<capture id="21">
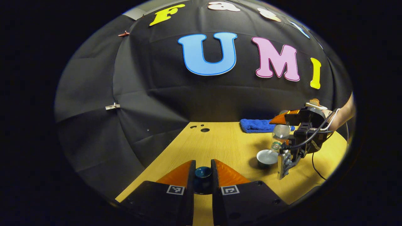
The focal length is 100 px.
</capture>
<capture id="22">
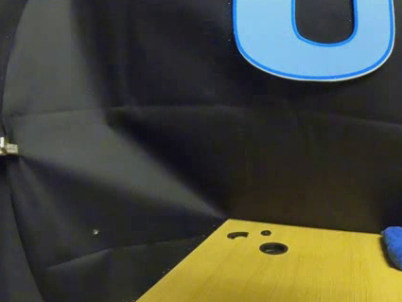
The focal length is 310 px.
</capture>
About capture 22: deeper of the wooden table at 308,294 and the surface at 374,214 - The surface at 374,214.
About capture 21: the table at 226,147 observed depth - 16 inches.
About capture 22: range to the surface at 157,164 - 27 inches.
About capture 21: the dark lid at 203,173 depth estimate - 4 inches.
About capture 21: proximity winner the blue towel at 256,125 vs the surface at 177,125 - The blue towel at 256,125.
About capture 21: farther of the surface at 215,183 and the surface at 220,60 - The surface at 220,60.
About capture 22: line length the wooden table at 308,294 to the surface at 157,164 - 18 inches.
